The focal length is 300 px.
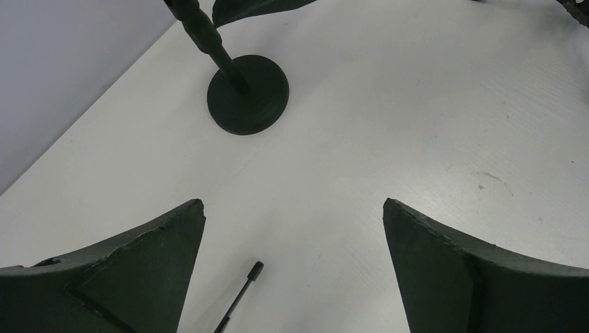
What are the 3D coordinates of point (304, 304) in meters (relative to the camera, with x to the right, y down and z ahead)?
(0.006, 0.145, 0.322)

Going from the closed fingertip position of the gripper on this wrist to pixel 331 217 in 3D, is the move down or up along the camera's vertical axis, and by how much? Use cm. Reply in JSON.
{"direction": "down", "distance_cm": 3.5}

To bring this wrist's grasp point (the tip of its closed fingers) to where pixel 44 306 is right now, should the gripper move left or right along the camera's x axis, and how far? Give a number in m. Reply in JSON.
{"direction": "left", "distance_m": 0.045}

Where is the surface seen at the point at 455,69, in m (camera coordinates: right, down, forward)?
(0.184, -0.118, 0.351)

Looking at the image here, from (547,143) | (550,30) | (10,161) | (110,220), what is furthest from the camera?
(10,161)

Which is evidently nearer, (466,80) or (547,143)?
(547,143)

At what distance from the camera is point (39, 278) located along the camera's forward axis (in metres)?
0.05

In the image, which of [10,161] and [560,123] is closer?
[560,123]

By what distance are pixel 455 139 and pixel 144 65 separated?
445 mm

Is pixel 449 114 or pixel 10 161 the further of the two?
pixel 10 161

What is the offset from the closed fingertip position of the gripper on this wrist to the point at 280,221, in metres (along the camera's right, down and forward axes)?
(-0.019, 0.042, 0.201)

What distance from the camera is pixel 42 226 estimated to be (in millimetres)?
425

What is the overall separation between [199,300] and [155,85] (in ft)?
1.01

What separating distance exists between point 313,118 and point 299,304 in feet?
0.71

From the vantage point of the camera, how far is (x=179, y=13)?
0.806ft

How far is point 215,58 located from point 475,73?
0.958 ft

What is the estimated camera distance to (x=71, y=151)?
1.464ft

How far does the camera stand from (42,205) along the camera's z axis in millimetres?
434

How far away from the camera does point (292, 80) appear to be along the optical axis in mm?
395

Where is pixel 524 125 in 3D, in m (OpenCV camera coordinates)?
(0.242, -0.048, 0.320)

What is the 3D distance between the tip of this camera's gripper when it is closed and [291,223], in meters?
0.20

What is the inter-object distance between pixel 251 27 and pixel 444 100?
281 mm

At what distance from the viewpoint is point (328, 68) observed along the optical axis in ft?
1.27

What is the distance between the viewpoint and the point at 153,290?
95 mm

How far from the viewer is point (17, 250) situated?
42.4 centimetres

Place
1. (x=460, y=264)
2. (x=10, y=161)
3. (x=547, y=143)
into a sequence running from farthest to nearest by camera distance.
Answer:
1. (x=10, y=161)
2. (x=547, y=143)
3. (x=460, y=264)

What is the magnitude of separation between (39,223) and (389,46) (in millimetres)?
541
